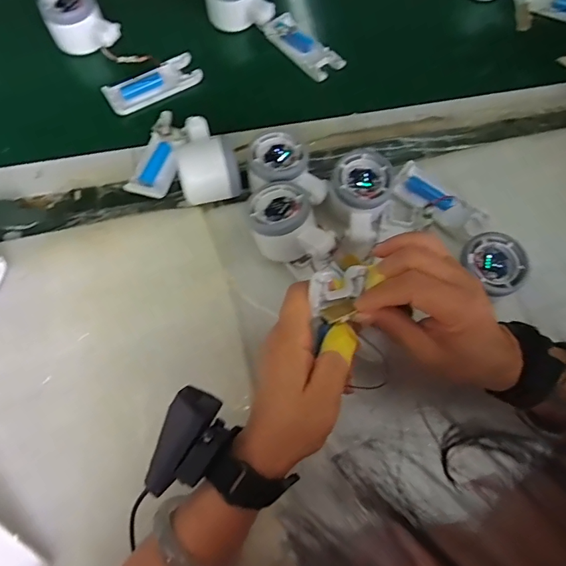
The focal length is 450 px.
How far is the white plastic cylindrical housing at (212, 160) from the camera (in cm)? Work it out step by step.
Endpoints: (197, 115), (197, 205)
True size ≈ 8.9 cm
Size in the image = 205 - 115 = 90 px
Depth = focal length * true size / size in the image = 450 * 8.9 / 90 = 44.5 cm
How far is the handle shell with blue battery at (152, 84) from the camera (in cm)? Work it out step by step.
Endpoints: (109, 106), (199, 68)
True size ≈ 11.0 cm
Size in the image = sqrt((199 - 109)^2 + (106 - 68)^2) = 98 px
Depth = focal length * true size / size in the image = 450 * 11.0 / 98 = 50.5 cm
